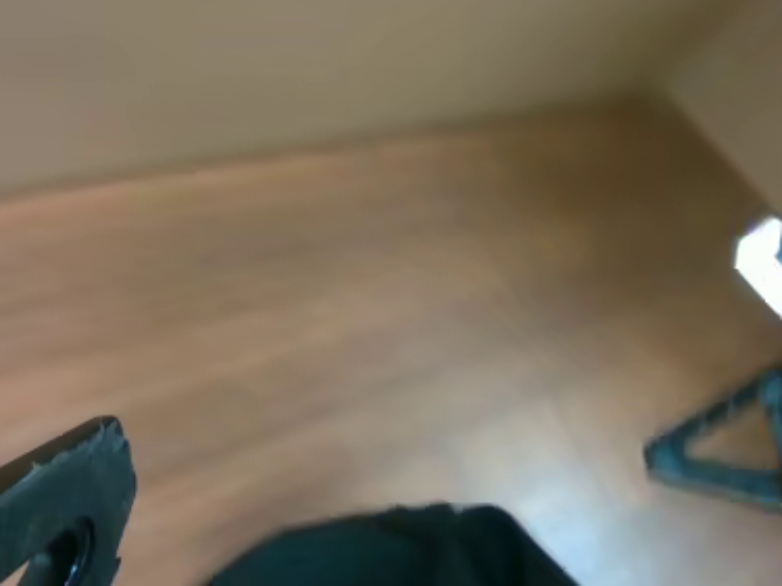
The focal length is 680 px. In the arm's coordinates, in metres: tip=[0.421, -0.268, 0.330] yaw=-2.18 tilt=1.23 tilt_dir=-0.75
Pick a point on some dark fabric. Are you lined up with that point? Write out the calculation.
Dark fabric: pixel (436, 545)
Where the gripper would land if lowered vertically: below the image
Offset right in the image ≈ 0.112 m
Offset up in the image ≈ 0.088 m
Image right, in the arm's axes = (cos(yaw), sin(yaw)) = (cos(-2.18), sin(-2.18)) = (-0.572, -0.820)
Image up, in the arm's axes = (-sin(yaw), cos(yaw)) = (0.820, -0.572)
Move = offset right * image right + offset up * image up = 0.112 * (-0.572, -0.820) + 0.088 * (0.820, -0.572) = (0.008, -0.142) m
Goal = tip + move = (0.421, -0.268) + (0.008, -0.142) = (0.429, -0.410) m
Distance to move = sqrt(0.008^2 + (-0.142)^2) = 0.142 m
Lined up (within 0.02 m)? 0.142 >= 0.02, so no
